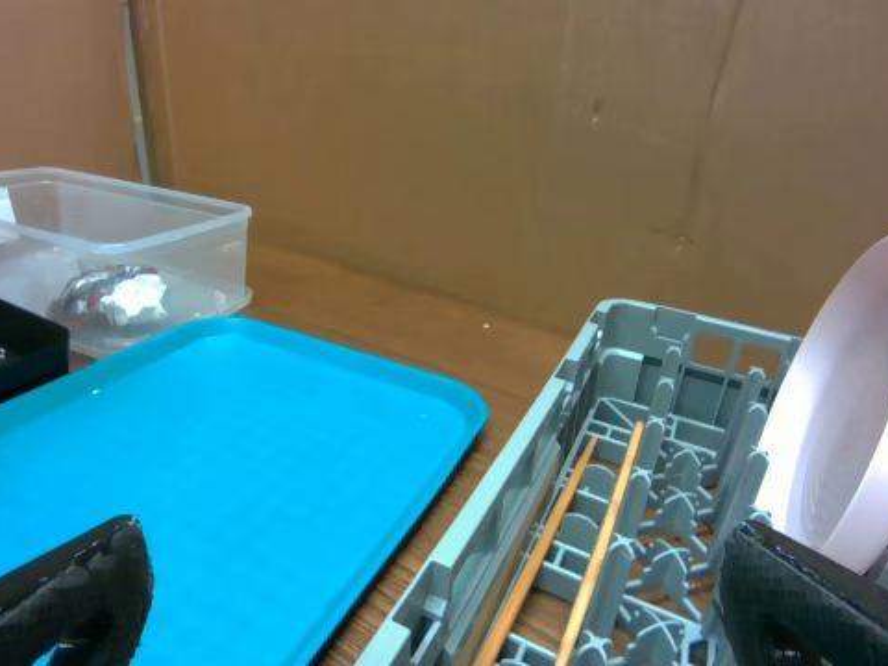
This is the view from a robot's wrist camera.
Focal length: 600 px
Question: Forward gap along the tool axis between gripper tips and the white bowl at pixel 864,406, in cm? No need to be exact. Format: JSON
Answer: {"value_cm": 18}

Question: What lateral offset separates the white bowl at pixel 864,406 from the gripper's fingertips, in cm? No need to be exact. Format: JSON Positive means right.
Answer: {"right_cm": 21}

